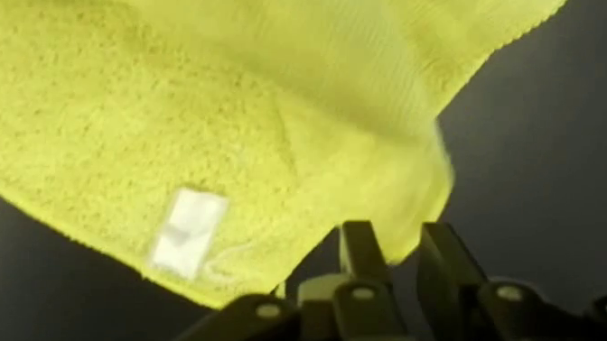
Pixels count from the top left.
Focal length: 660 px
Input: At what distance from the camera does the surface at 71,113 appear?
1. 21.1cm
2. 70.6cm
3. 38.6cm
4. 11.6cm
Output: 1
Input: At what distance from the camera does the surface at 153,303 appear?
1. 4.5cm
2. 25.4cm
3. 14.3cm
4. 8.0cm
Output: 2
Input: At what distance from the camera does the surface at 79,179 appear?
1. 6.2cm
2. 11.7cm
3. 3.3cm
4. 22.2cm
Output: 4
Input: At what distance from the camera does the surface at 28,20 appear?
1. 11.2cm
2. 19.6cm
Output: 2
Input: At what distance from the camera does the surface at 213,65 appear?
1. 21.1cm
2. 11.4cm
Output: 1
